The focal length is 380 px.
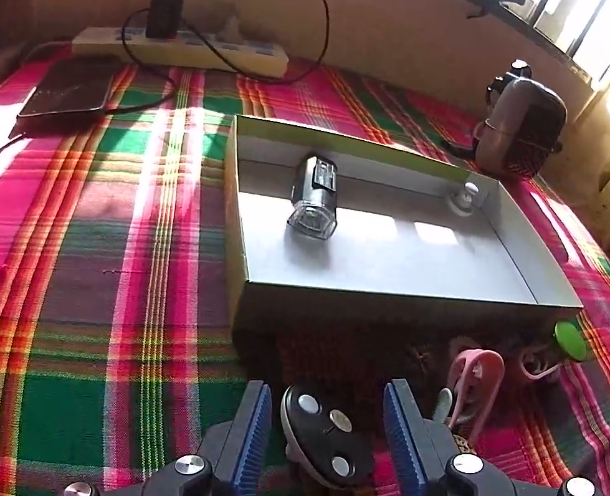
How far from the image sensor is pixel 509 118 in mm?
377

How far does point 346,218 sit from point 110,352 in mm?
169

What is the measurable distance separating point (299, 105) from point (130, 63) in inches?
7.70

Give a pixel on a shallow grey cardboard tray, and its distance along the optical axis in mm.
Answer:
(388,299), 167 mm

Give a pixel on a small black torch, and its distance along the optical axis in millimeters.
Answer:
(314, 197), 225 millimeters

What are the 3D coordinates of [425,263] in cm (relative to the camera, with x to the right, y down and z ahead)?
(8.1, 0.9, 25.0)

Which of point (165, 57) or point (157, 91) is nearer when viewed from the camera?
point (157, 91)

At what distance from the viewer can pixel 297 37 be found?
1.662ft

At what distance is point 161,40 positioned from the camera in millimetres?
369

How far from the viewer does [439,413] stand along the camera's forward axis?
0.510 feet

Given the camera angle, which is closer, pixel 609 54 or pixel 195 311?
pixel 195 311

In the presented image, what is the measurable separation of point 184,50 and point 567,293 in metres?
0.439

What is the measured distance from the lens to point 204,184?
0.239 meters

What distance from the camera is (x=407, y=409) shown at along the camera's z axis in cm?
9.5

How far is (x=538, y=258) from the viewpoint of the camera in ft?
0.894

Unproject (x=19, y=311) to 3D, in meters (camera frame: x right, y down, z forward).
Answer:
(-0.132, 0.024, 0.139)

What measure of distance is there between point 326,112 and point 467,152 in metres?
0.191

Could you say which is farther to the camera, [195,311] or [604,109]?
[604,109]

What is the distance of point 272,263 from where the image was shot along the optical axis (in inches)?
8.08
